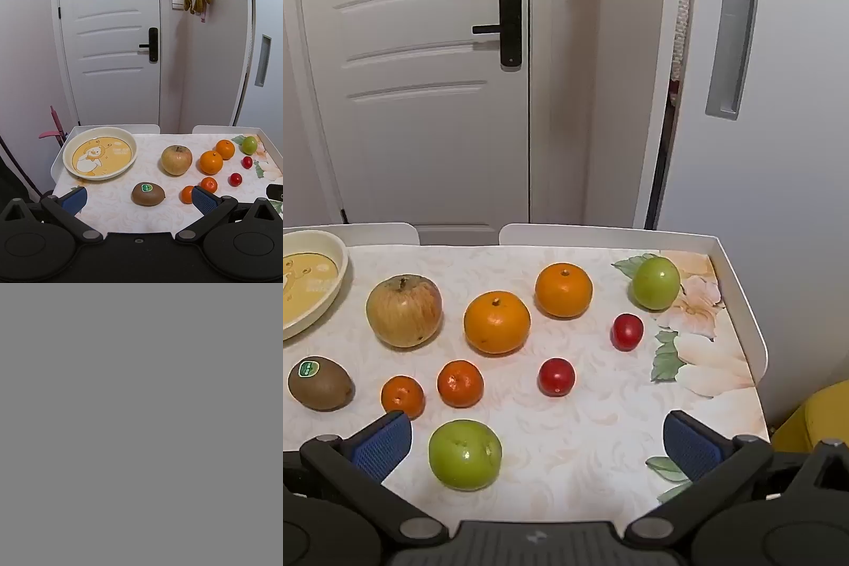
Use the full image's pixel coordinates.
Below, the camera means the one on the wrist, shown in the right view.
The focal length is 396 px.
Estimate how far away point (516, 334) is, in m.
0.35
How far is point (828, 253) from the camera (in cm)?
53.7
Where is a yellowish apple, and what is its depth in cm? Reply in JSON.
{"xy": [404, 311], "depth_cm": 33.5}
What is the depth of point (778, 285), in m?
0.60
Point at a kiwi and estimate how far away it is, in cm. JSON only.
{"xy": [320, 384], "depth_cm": 30.4}
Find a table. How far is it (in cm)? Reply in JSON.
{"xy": [583, 472], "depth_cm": 29.0}
